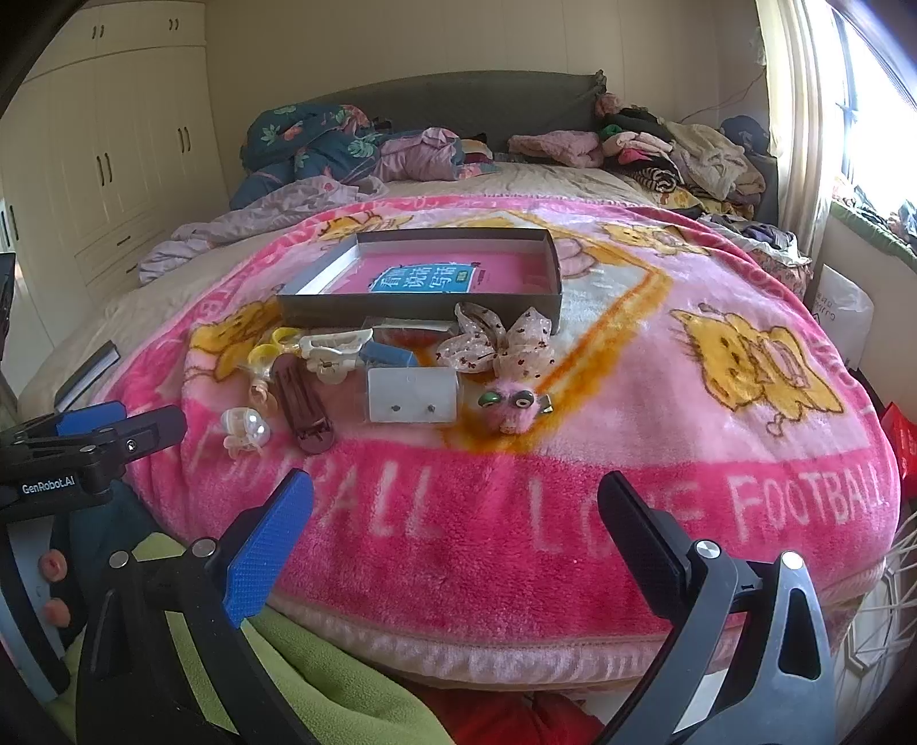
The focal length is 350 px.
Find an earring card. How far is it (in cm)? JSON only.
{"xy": [414, 396], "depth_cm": 25.0}
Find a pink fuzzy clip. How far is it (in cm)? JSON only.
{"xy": [510, 403], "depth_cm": 23.1}
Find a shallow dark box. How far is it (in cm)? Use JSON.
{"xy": [423, 305], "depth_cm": 32.2}
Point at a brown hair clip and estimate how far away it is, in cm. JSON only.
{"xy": [301, 403], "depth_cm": 27.1}
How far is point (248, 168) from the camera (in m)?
1.165
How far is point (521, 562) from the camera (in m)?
0.179
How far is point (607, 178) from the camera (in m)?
1.158
